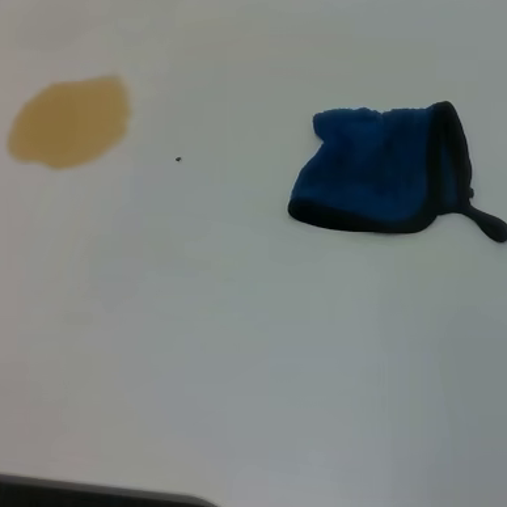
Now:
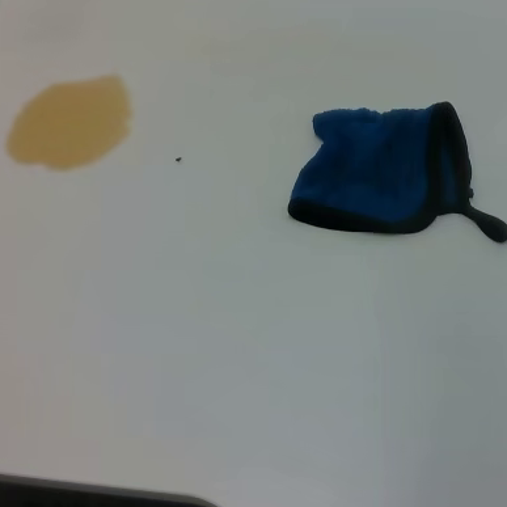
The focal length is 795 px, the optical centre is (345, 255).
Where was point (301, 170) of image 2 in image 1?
[302, 170]
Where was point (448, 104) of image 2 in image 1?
[449, 103]
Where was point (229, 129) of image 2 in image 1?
[230, 128]
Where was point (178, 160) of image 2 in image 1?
[178, 160]
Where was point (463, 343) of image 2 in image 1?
[463, 343]
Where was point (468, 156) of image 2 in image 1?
[468, 156]
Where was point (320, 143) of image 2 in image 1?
[320, 143]
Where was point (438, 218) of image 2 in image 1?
[438, 217]
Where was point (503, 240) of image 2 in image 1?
[504, 240]
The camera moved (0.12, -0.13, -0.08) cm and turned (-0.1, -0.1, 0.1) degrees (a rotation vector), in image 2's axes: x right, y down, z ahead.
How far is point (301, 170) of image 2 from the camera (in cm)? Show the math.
Same point in image 1: (302, 170)
Lens distortion: small
Without the rotation = (302, 170) rotated by (0.1, 0.1, -0.1) degrees = (303, 169)
Parallax in x = 303 - 301 = 2 px, too small to triangulate
Depth by eye: about 58.2 cm
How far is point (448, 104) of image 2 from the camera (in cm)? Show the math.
Same point in image 1: (449, 103)
Lens distortion: small
Without the rotation = (449, 103) rotated by (0.1, 0.1, -0.1) degrees = (450, 101)
Parallax in y = 101 - 104 = -3 px, too small to triangulate
Depth by eye: about 60.6 cm
